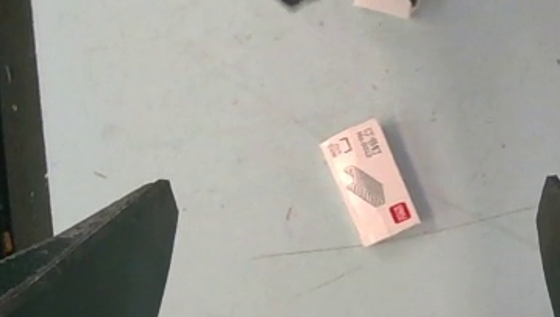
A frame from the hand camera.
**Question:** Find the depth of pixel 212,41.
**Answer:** 34.9 cm

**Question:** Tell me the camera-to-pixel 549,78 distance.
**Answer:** 33.0 cm

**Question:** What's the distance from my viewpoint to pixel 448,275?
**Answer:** 32.3 cm

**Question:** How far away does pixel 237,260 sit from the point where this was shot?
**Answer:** 33.4 cm

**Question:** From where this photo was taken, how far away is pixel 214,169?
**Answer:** 34.1 cm

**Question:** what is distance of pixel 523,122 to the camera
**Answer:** 32.9 cm

